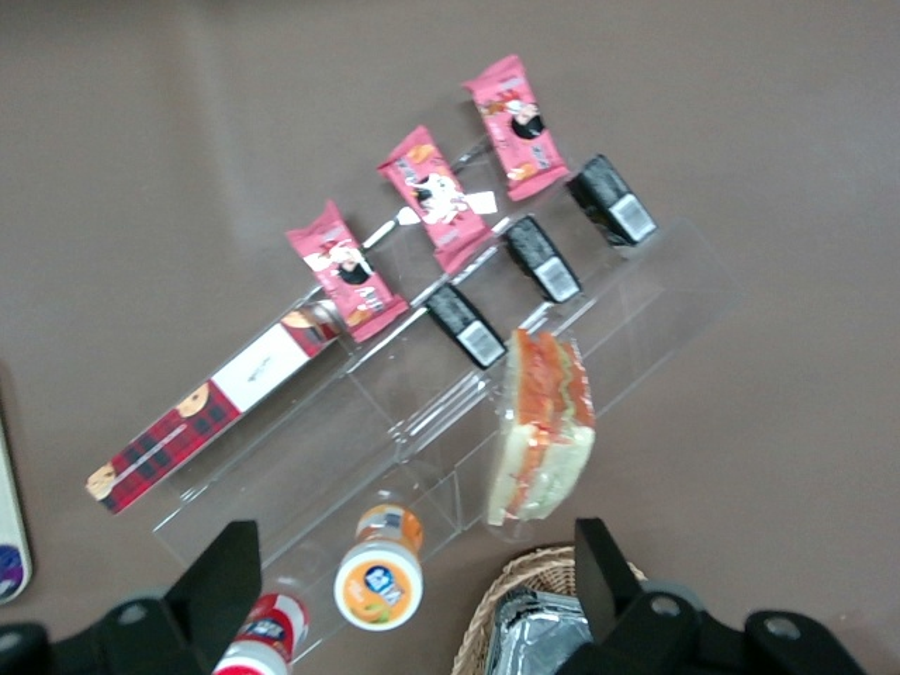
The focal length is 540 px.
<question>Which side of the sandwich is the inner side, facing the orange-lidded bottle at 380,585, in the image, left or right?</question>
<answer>Left.</answer>
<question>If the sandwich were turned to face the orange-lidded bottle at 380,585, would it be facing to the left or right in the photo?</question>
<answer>Left.</answer>
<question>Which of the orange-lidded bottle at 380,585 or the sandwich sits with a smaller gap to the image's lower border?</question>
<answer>The orange-lidded bottle.</answer>
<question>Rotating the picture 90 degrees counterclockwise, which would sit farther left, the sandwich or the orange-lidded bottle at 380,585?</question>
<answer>The sandwich.</answer>
